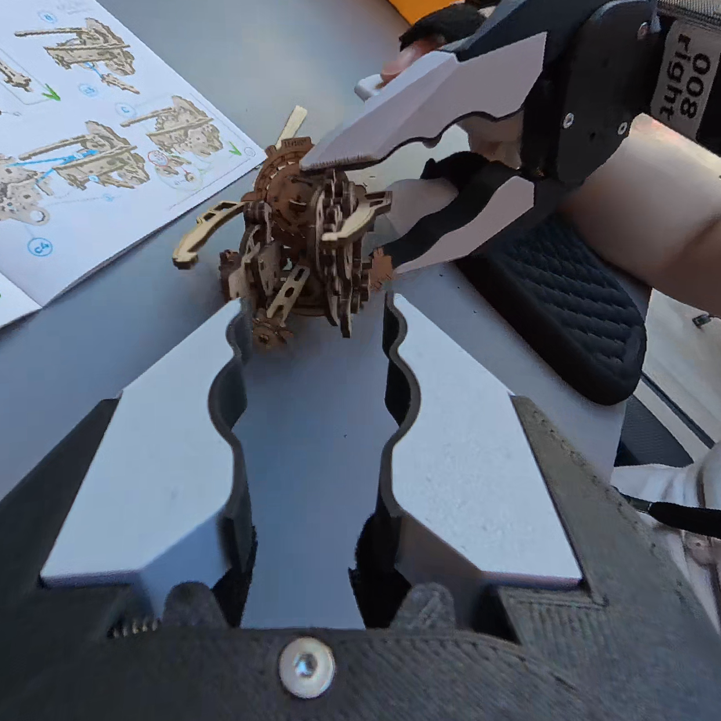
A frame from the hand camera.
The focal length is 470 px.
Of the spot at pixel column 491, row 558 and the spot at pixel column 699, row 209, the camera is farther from the spot at pixel column 699, row 209.
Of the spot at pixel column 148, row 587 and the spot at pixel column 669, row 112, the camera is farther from the spot at pixel column 669, row 112.
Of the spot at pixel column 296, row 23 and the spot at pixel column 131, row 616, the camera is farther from the spot at pixel column 296, row 23.
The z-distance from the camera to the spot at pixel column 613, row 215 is 397 mm.
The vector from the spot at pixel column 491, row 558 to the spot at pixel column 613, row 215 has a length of 406 mm.
